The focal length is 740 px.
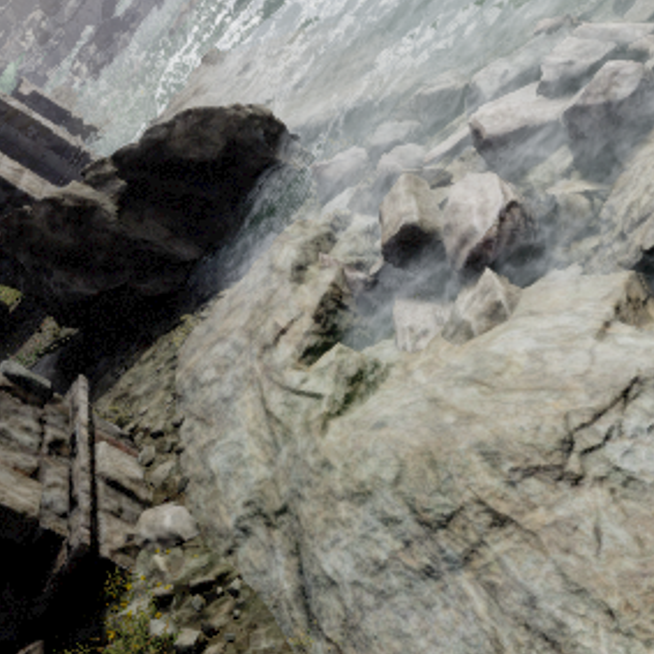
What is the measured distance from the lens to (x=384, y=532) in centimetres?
418

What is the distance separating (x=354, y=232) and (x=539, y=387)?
10.8 feet

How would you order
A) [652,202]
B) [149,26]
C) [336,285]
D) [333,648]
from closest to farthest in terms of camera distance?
[333,648] → [652,202] → [336,285] → [149,26]

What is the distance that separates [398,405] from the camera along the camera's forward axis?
15.7ft

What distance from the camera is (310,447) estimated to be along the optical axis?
5052mm

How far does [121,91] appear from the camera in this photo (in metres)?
28.4

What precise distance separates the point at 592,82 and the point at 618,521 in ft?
10.7

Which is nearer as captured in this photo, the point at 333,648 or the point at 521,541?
the point at 521,541

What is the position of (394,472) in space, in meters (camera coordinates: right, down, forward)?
(0.31, 0.72, 4.30)

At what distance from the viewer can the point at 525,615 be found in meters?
3.39

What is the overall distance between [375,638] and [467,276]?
2531mm

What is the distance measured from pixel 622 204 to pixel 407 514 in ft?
7.85

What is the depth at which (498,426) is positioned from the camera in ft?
12.8

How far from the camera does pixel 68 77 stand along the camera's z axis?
145 feet

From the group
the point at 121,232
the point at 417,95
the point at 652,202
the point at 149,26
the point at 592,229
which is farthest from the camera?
the point at 149,26

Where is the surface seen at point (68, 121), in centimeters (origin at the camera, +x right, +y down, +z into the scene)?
(-1105, -878, 2954)

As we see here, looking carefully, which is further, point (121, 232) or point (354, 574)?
point (121, 232)

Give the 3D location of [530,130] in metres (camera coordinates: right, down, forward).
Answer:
(1.52, -1.54, 5.90)

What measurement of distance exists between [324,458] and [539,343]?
145 cm

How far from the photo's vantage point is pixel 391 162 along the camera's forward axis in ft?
23.6

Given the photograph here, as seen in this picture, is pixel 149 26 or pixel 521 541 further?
pixel 149 26

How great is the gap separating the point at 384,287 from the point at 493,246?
119 centimetres

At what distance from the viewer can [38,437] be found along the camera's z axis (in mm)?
5963
